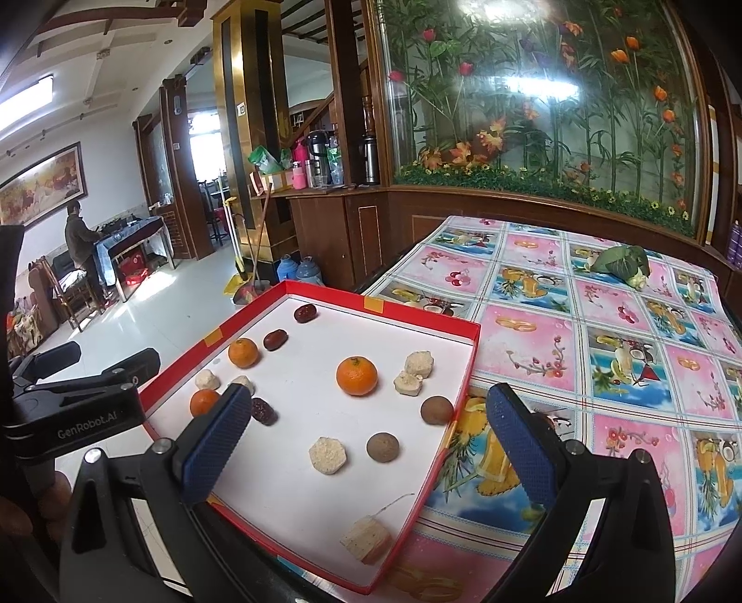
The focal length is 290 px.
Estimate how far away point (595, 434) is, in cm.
17.1
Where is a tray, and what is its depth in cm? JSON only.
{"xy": [295, 509], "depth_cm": 15.4}
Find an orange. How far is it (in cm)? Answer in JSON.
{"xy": [356, 375], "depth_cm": 23.0}
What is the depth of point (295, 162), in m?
1.619
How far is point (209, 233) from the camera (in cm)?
351.5
